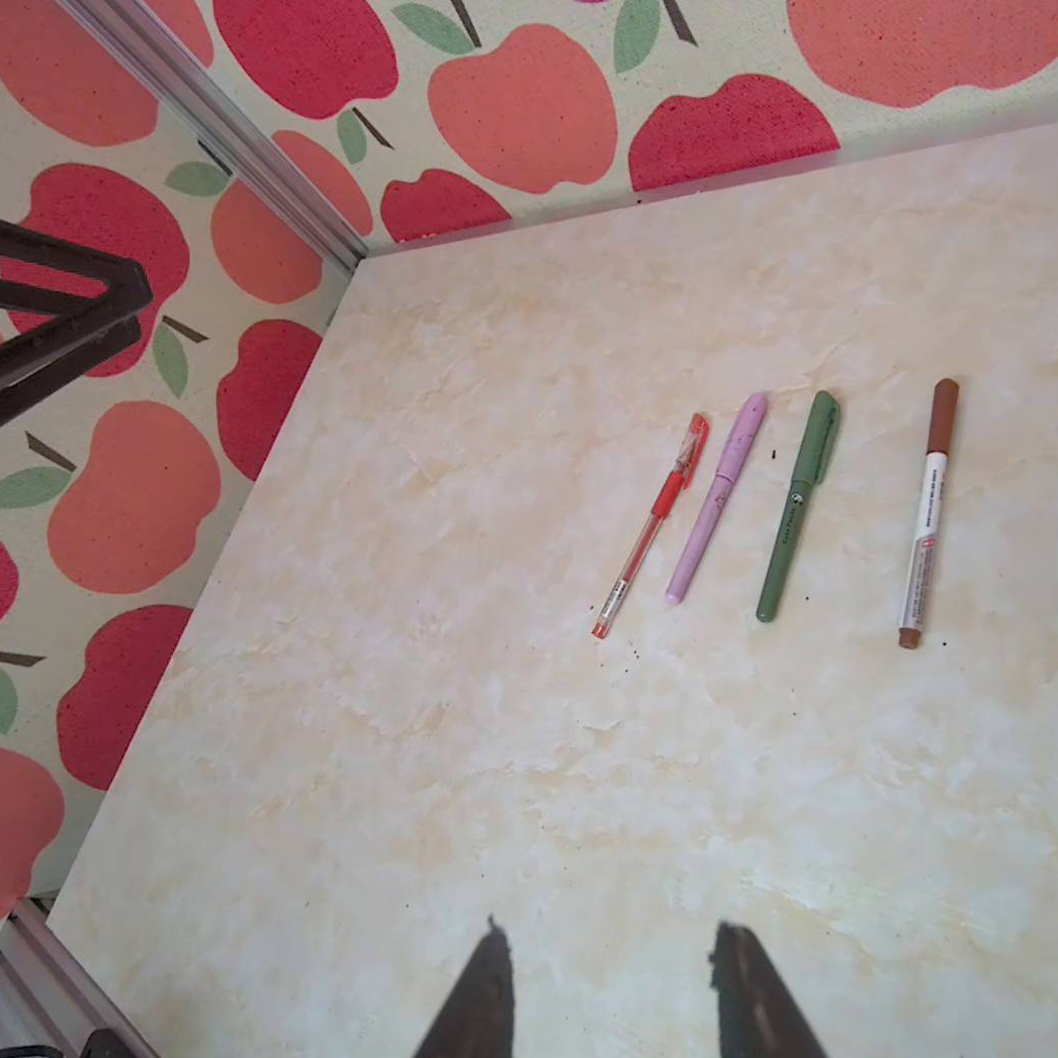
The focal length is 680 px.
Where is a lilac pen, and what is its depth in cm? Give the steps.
Pixel: (746, 427)
Endpoints: (670, 603), (760, 394)
Apparent size = sqrt((760 - 670)^2 + (603 - 394)^2) = 228 px
True size ≈ 13.8 cm
Depth = focal length * true size / apparent size = 680 * 13.8 / 228 = 41.2 cm
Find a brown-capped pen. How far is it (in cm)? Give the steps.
Pixel: (949, 389)
Endpoints: (908, 648), (948, 378)
Apparent size = sqrt((948 - 908)^2 + (648 - 378)^2) = 273 px
True size ≈ 14.3 cm
Depth = focal length * true size / apparent size = 680 * 14.3 / 273 = 35.6 cm
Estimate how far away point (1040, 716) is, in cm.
30.7
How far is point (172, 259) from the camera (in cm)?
69.9
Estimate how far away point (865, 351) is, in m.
0.42
